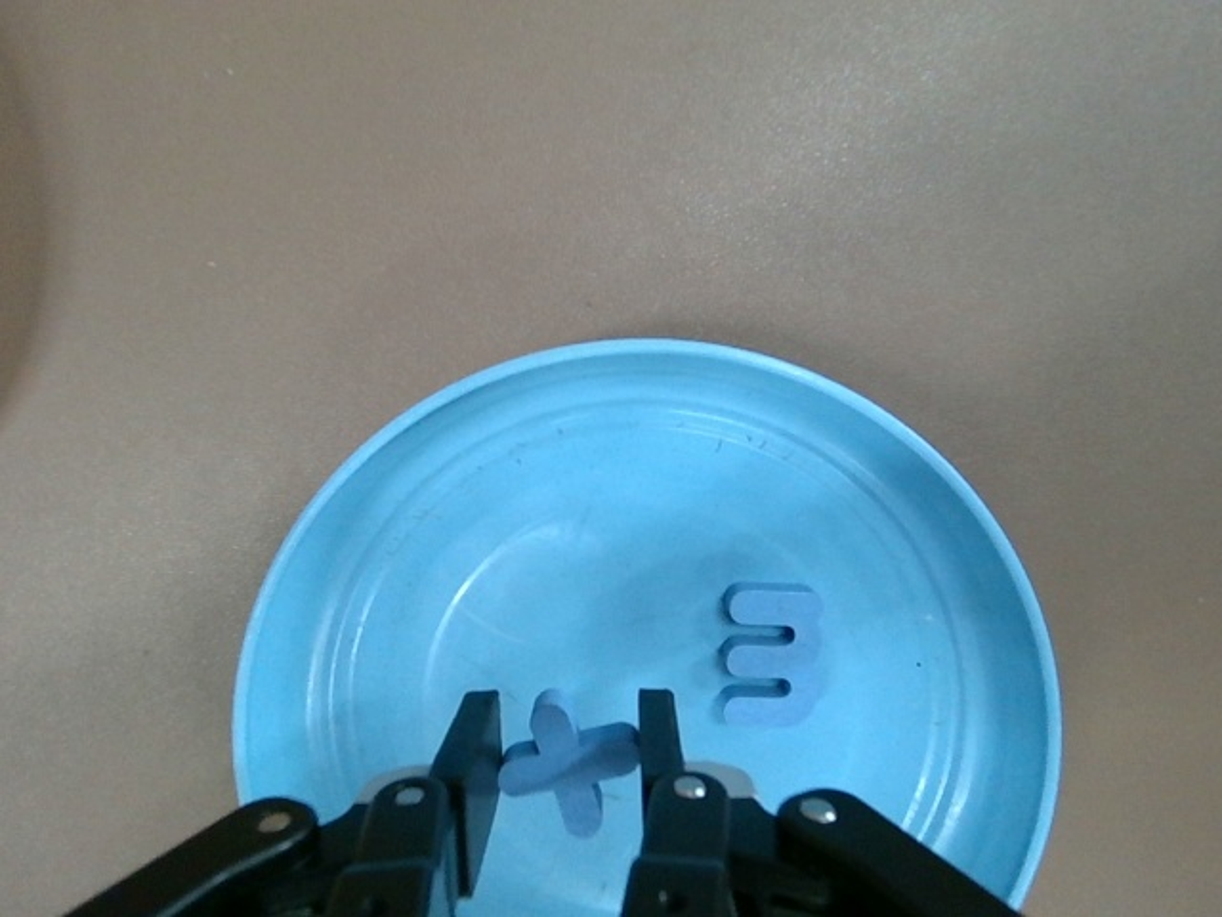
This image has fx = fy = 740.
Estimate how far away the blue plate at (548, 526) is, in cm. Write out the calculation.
Actual size ~ 18.0 cm
Edges: (282, 551), (1049, 646)
Apparent size = sqrt((1049 - 282)**2 + (646 - 551)**2) = 773 px
Distance = focal length * actual size / apparent size = 740 * 18.0 / 773 = 17.2 cm
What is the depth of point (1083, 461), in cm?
19.4
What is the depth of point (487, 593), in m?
0.192
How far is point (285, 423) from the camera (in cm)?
19.5
